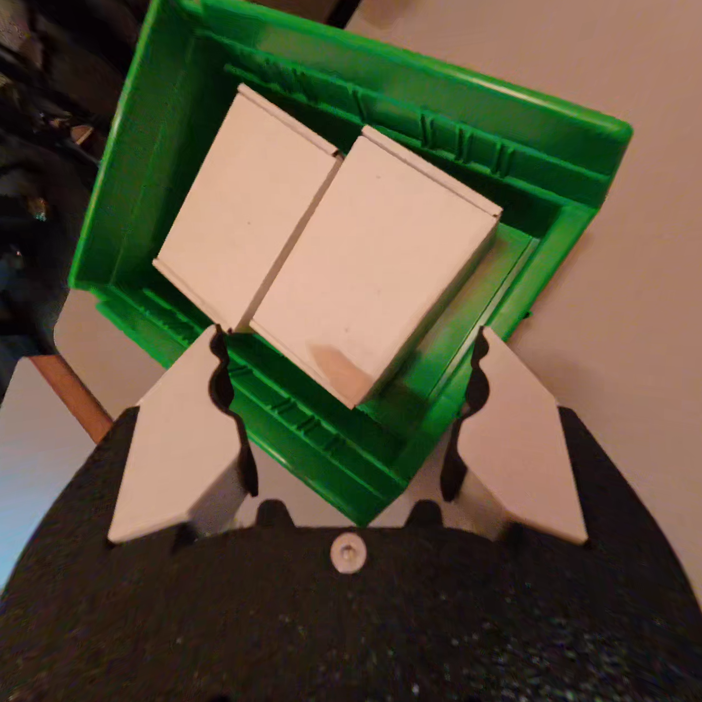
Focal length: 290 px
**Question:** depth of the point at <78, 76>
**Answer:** 55.1 inches

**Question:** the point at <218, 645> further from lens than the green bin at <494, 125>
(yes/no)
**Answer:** no

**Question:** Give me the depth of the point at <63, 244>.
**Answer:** 59.9 inches

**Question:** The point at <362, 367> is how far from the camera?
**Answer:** 7.9 inches

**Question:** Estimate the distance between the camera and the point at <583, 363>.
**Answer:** 8.1 inches

